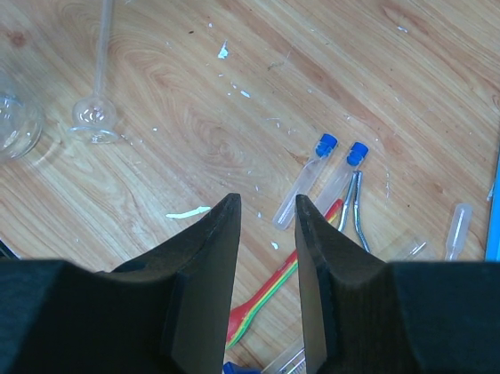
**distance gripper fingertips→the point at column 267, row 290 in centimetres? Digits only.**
13.4

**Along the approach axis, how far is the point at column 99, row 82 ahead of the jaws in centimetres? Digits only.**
14.2

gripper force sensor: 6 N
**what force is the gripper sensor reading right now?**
6 N

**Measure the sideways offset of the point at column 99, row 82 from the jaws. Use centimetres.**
left 14.0

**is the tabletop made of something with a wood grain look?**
yes, it has a wood grain

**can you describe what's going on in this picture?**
a dark two-fingered gripper is over a wood-grain surface with clear lab-style glassware and tubes scattered around. there's also a metal tweezer-like tool, a colorful striped item and some small clear shards or scraps lying about.

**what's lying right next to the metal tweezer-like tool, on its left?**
a clear tube with a blue cap

